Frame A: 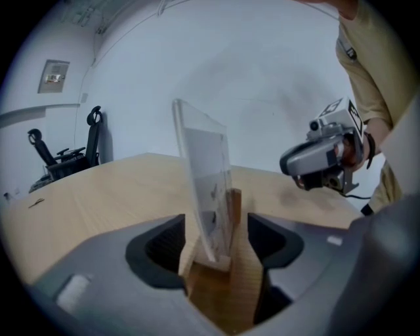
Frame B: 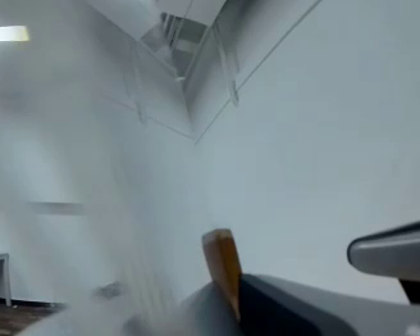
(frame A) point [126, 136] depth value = 58.2cm
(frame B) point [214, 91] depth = 184.8cm
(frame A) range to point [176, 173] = 32.3cm
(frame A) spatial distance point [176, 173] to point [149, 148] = 37.8cm
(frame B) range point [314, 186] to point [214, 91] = 144.0cm
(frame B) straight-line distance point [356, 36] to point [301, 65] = 30.6cm
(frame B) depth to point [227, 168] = 149.6cm
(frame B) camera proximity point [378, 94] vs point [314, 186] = point [378, 94]
